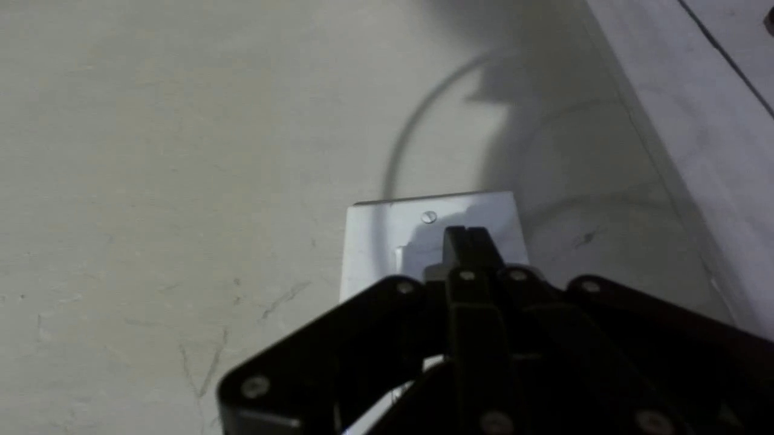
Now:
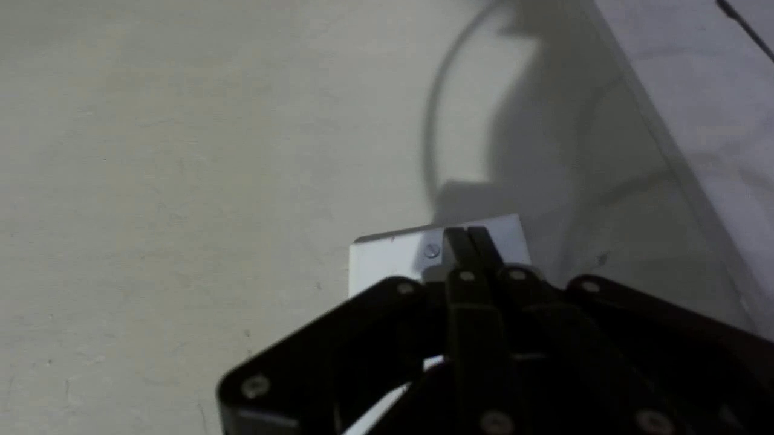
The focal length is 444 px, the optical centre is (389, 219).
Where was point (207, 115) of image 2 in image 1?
[210, 79]
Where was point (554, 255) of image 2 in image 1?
[544, 231]
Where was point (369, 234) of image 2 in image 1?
[367, 200]
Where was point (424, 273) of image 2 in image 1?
[419, 236]
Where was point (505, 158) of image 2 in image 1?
[503, 143]
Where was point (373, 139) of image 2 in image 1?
[376, 116]
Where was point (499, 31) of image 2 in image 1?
[504, 33]
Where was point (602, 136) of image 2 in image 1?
[594, 132]
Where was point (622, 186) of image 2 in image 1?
[610, 177]
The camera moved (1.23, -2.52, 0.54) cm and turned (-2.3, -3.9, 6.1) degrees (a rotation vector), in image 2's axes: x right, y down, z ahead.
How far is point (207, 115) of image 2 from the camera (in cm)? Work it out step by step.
Same point in image 1: (210, 79)
Lens distortion: small
Without the rotation = (210, 79) rotated by (2.3, 3.9, -6.1) degrees = (228, 81)
Parallax in y = 81 - 115 = -34 px
Pixels from centre = 81 - 219 = -138 px
Depth = (focal length * move down - pixels from centre * move ahead) / parallax = (444 * (-2.52) - (-138) * 0.54) / (-34) = (-1118.88 - (-74.52)) / (-34) = -1044.36 / (-34) = 30.7 cm
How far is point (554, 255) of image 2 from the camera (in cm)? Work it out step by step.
Same point in image 1: (544, 231)
Lens distortion: small
Without the rotation = (544, 231) rotated by (2.3, 3.9, -6.1) degrees = (578, 195)
Parallax in y = 195 - 255 = -60 px
Pixels from centre = 195 - 219 = -24 px
Depth = (focal length * move down - pixels from centre * move ahead) / parallax = (444 * (-2.52) - (-24) * 0.54) / (-60) = (-1118.88 - (-12.96)) / (-60) = -1105.92 / (-60) = 18.4 cm
